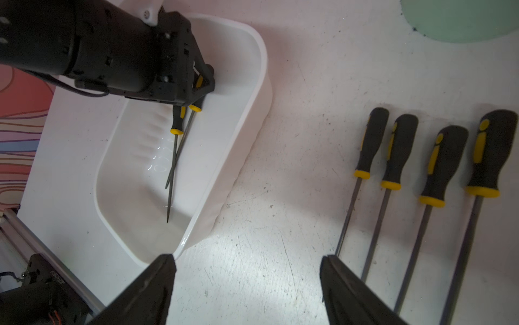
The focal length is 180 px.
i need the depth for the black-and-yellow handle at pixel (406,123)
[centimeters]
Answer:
I'd say 15.7 cm.
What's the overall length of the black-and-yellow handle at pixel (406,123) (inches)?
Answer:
Around 2.5 in long.
